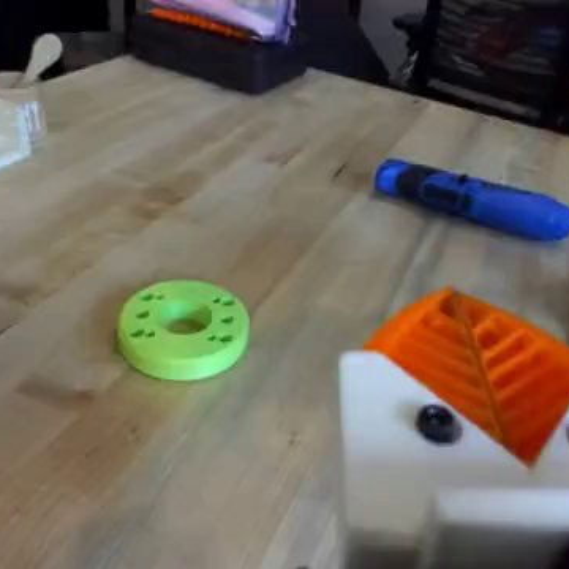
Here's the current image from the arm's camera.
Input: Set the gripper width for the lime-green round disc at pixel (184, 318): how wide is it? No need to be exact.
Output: 3 inches
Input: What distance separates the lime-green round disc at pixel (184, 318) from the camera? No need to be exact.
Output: 16 inches
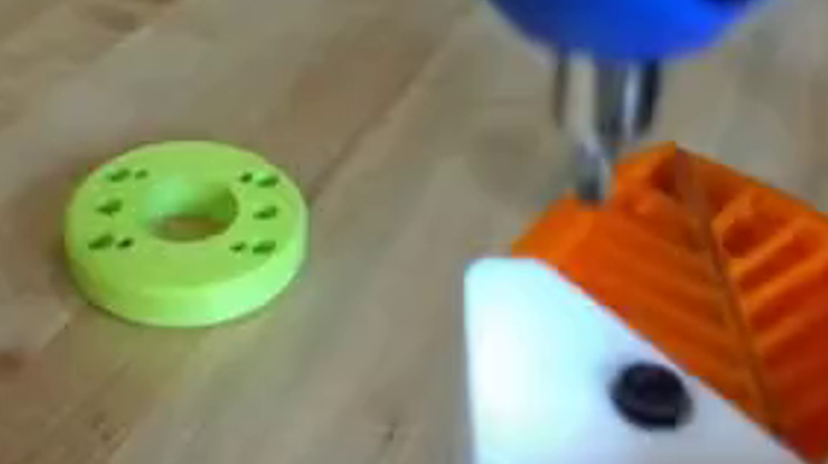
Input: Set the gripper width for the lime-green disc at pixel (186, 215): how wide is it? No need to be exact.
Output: 3 inches
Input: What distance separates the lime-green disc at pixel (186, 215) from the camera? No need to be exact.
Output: 16 inches
